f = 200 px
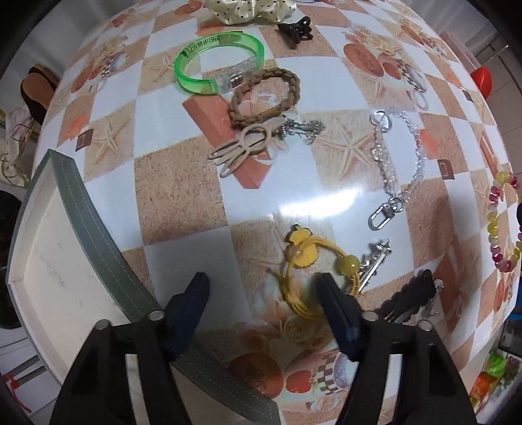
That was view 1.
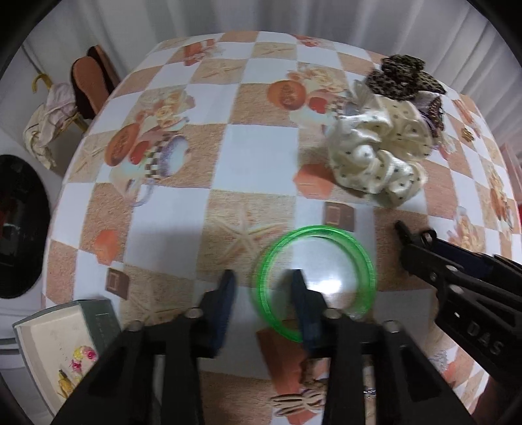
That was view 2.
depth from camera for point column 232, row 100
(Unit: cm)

17.4 cm

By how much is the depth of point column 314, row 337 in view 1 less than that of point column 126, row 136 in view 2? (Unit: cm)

4.0 cm

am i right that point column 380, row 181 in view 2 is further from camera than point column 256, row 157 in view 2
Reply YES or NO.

NO

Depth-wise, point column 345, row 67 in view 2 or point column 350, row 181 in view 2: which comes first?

Point column 350, row 181 in view 2

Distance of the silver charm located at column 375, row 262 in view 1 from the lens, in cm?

12.4 cm

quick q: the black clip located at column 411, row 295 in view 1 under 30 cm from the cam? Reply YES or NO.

YES

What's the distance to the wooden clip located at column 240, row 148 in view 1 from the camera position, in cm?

12.8 cm

